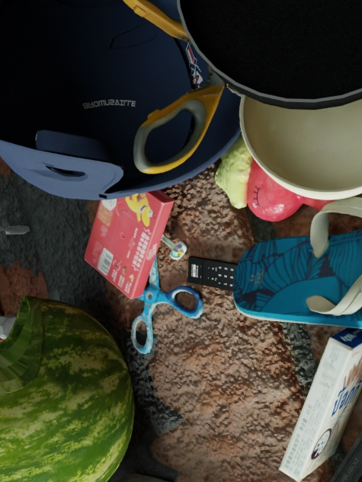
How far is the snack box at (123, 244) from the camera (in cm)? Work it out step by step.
Opposite edges: (158, 190), (124, 294)
Physical size across the view ≈ 12.6 cm
Size in the image = sqrt((158 - 124)^2 + (294 - 190)^2) = 109 px
Focal length ≈ 700 px
Distance = focal length * physical size / size in the image = 700 * 12.6 / 109 = 80.9 cm
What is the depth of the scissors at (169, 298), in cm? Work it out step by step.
Opposite edges: (191, 287), (138, 352)
Physical size across the view ≈ 9.9 cm
Size in the image = sqrt((191 - 138)^2 + (352 - 287)^2) = 84 px
Distance = focal length * physical size / size in the image = 700 * 9.9 / 84 = 82.5 cm
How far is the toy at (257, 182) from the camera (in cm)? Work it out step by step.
Opposite edges: (231, 146), (319, 209)
Physical size across the view ≈ 10.6 cm
Size in the image = sqrt((319 - 231)^2 + (209 - 146)^2) = 108 px
Distance = focal length * physical size / size in the image = 700 * 10.6 / 108 = 68.7 cm
